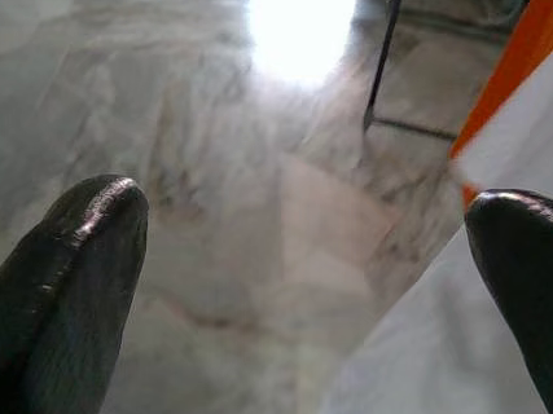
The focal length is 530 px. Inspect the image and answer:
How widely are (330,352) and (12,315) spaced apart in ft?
2.939

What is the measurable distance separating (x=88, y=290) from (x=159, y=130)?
123.5cm

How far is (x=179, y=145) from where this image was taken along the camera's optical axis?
48.62 inches

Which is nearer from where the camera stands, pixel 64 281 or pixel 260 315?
pixel 64 281

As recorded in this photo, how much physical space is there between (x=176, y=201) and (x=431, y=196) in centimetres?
59.2

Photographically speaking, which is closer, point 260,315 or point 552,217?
point 552,217

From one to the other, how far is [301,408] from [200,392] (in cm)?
16.3

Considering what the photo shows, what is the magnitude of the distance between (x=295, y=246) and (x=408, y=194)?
33.6 cm

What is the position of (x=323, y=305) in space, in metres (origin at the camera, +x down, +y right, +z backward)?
(0.180, 0.086, -0.973)

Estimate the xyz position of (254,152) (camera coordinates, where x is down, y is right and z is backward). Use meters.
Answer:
(-0.133, -0.051, -1.255)

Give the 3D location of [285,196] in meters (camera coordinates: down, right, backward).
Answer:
(-0.026, 0.021, -1.164)

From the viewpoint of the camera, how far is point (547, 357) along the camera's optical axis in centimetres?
8.2

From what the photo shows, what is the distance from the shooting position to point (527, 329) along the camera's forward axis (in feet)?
0.290

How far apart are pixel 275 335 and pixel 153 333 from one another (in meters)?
0.206

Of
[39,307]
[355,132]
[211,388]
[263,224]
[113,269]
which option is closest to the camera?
[39,307]

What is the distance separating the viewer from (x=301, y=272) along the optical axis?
1020 mm

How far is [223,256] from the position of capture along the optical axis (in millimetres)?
1019

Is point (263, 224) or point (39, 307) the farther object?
point (263, 224)

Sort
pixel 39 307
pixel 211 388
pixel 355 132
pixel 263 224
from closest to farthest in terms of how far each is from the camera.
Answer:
pixel 39 307
pixel 211 388
pixel 263 224
pixel 355 132

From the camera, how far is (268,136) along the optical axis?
1309 mm

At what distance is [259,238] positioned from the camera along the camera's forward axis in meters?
1.063

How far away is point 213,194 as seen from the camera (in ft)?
3.722

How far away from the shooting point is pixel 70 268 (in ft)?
0.225
